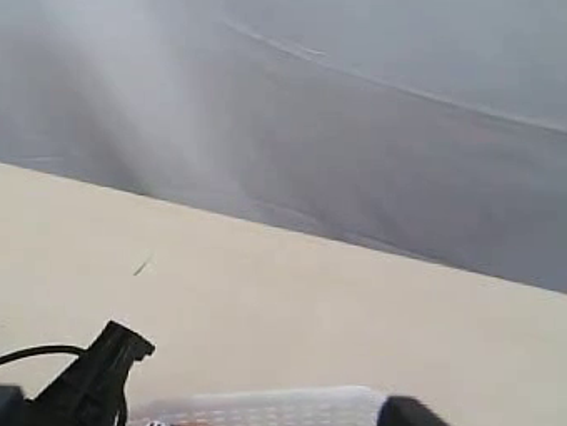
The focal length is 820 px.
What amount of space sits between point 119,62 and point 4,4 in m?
0.158

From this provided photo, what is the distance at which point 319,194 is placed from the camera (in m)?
1.033

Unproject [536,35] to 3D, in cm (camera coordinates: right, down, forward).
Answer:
(22.2, -15.7, 77.8)

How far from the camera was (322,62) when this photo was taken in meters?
0.888

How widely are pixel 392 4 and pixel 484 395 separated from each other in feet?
1.350

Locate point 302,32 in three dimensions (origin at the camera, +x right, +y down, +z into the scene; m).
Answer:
(0.019, -0.187, 0.871)

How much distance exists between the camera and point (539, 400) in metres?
0.539

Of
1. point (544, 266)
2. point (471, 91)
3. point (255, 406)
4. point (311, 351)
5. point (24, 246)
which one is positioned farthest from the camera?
point (544, 266)

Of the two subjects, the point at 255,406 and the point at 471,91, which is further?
the point at 471,91

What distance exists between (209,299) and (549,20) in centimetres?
39.9

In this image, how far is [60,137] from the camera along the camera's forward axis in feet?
3.690

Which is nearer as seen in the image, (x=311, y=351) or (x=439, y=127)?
(x=311, y=351)

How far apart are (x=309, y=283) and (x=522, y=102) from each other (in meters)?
0.341

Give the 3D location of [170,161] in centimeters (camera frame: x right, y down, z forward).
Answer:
(-15.0, -6.9, 108.8)

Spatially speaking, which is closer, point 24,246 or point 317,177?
point 24,246

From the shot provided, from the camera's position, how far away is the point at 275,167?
3.375 ft

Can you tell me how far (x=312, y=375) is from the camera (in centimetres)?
55.7

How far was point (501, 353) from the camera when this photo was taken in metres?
0.563

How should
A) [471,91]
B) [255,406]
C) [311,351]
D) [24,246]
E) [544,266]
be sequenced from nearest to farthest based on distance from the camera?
[255,406] < [311,351] < [24,246] < [471,91] < [544,266]

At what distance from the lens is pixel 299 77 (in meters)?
0.914

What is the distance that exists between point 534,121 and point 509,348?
341 millimetres

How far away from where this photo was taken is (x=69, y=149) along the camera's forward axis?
1.136 meters

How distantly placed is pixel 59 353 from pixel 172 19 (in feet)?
1.550
